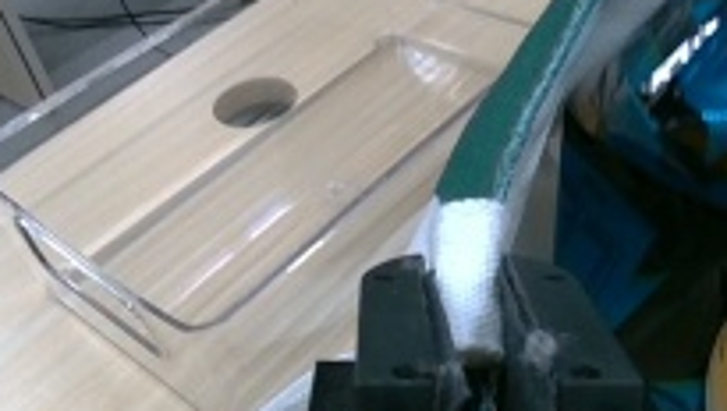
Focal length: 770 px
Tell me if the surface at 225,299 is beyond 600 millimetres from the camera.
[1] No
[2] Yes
[1]
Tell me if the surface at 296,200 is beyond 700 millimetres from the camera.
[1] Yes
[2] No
[2]
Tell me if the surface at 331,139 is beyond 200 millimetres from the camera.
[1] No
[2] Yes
[2]
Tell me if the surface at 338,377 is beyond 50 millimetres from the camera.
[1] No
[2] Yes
[2]
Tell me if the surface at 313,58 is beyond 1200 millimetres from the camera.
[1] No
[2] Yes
[1]
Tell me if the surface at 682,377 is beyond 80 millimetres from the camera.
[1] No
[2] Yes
[2]
